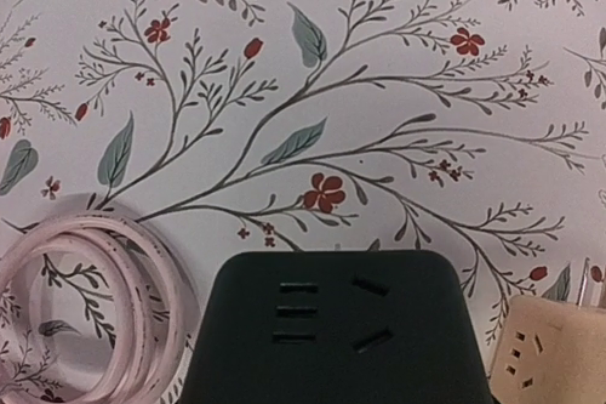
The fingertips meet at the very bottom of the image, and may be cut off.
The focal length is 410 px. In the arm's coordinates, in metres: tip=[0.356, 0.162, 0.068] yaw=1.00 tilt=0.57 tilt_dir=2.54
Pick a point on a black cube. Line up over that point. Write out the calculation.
Black cube: pixel (341, 371)
Where the gripper would land: (331, 346)
Offset right in the picture ≈ 0.000 m
Offset up in the picture ≈ 0.017 m (as if seen from straight overhead; perspective puts the point's pixel below the landing spot)
Picture right, in the arm's axes = (cos(yaw), sin(yaw)) = (cos(1.00), sin(1.00)) = (0.540, 0.841)
Picture up, in the arm's axes = (-sin(yaw), cos(yaw)) = (-0.841, 0.540)
Move = offset right * picture right + offset up * picture up = 0.000 * (0.540, 0.841) + 0.017 * (-0.841, 0.540) = (-0.014, 0.009) m
Target = tip + move = (0.356, 0.162) + (-0.014, 0.009) = (0.342, 0.171) m
Length of the move = sqrt((-0.014)^2 + 0.009^2) = 0.017 m
Lined up already (within 0.02 m)? 0.017 < 0.02, so yes
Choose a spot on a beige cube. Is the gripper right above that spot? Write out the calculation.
Beige cube: pixel (583, 383)
Where the gripper would land: (331, 346)
Offset right in the picture ≈ 0.073 m
Offset up in the picture ≈ -0.006 m
Picture right, in the arm's axes = (cos(yaw), sin(yaw)) = (cos(1.00), sin(1.00)) = (0.540, 0.841)
Picture up, in the arm's axes = (-sin(yaw), cos(yaw)) = (-0.841, 0.540)
Move = offset right * picture right + offset up * picture up = 0.073 * (0.540, 0.841) + (-0.006) * (-0.841, 0.540) = (0.044, 0.058) m
Target = tip + move = (0.356, 0.162) + (0.044, 0.058) = (0.400, 0.220) m
Length of the move = sqrt(0.044^2 + 0.058^2) = 0.073 m
Lined up (within 0.02 m)? 0.073 >= 0.02, so no
